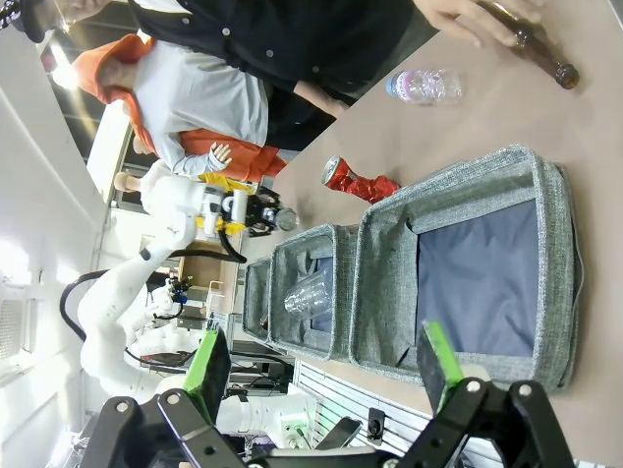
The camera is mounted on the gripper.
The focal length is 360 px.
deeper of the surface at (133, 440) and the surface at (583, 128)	surface at (583, 128)
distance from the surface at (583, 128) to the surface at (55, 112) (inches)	143.8
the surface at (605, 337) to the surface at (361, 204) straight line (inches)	19.7
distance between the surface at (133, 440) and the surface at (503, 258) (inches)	14.6
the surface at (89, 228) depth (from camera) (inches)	176.7
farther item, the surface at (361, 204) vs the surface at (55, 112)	surface at (55, 112)
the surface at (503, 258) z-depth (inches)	13.6
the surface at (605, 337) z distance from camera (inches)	8.9
